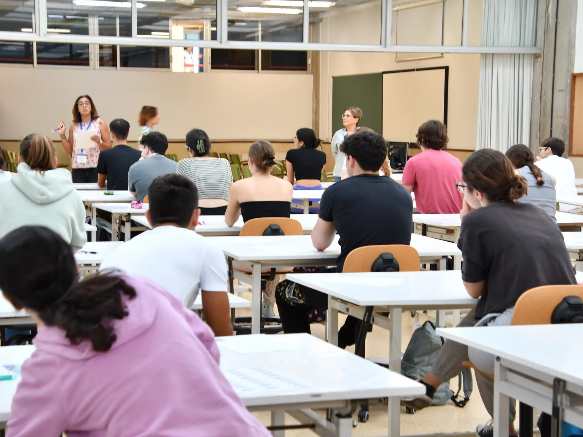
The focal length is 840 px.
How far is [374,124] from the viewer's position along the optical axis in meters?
14.2

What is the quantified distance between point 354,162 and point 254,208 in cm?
128

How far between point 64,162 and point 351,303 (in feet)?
36.1

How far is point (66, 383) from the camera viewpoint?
1496 millimetres

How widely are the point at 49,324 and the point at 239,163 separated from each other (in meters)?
12.6

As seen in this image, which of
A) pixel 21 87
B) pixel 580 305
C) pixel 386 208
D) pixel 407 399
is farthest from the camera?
pixel 21 87

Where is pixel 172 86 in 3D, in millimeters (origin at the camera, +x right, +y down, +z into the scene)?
(-2103, -2338, 14826)

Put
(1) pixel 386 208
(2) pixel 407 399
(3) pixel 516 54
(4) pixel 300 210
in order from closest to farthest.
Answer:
1. (2) pixel 407 399
2. (1) pixel 386 208
3. (4) pixel 300 210
4. (3) pixel 516 54

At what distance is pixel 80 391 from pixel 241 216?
436 cm

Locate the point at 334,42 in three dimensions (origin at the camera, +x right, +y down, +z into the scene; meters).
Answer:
(0.67, -2.79, 13.29)

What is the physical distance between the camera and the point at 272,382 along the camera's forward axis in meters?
2.13

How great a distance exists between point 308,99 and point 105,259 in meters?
13.4

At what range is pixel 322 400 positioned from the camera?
2.05 meters

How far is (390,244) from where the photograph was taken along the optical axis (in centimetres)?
424

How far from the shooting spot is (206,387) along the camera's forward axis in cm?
155

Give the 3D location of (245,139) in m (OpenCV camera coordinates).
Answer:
(-0.84, -1.46, 15.47)

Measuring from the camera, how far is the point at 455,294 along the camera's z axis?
337 centimetres

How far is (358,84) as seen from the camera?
14.5m

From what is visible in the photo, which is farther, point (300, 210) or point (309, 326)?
point (300, 210)

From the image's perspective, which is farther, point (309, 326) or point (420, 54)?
point (420, 54)

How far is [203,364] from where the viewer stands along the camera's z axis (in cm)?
157

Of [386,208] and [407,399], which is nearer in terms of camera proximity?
[407,399]

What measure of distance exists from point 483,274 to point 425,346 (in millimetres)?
808
